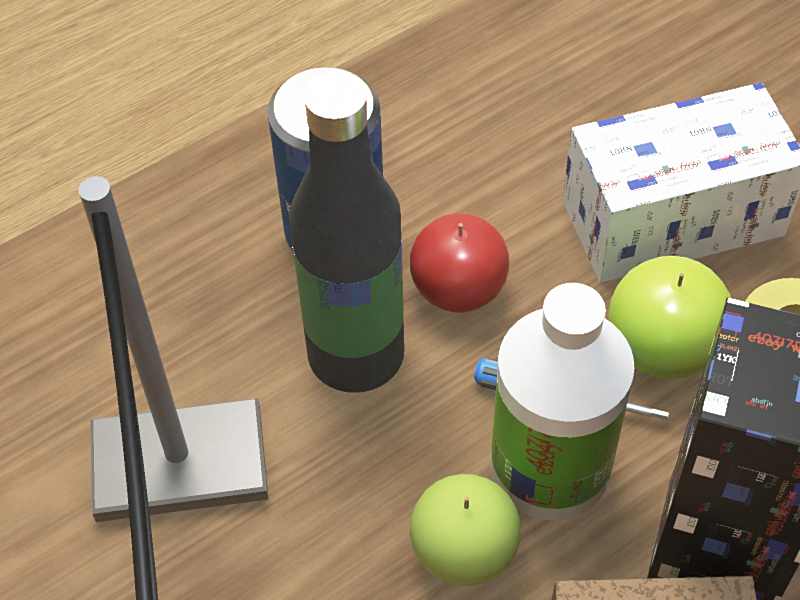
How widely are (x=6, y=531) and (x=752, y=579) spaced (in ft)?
1.357

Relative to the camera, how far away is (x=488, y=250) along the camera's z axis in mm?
846

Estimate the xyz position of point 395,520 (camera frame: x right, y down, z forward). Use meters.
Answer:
(-0.003, 0.126, 0.804)

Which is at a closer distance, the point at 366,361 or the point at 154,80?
the point at 366,361

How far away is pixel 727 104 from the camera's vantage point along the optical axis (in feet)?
2.885

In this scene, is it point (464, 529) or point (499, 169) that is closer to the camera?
point (464, 529)

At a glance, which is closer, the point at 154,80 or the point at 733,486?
the point at 733,486

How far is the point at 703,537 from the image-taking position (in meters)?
0.709

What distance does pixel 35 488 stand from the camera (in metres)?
0.820

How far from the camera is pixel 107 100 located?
2037 mm

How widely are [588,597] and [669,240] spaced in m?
0.265

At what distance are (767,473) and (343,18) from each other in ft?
5.201

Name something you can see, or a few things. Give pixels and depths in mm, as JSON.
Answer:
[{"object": "bottle", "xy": [347, 244], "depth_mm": 733}]

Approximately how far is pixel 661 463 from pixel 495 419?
11.8 cm

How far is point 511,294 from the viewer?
35.09 inches

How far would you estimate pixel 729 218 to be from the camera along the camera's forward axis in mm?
877

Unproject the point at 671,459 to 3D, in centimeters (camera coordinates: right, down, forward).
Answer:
(15.9, 9.3, 82.3)

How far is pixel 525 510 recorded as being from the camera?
0.801 metres
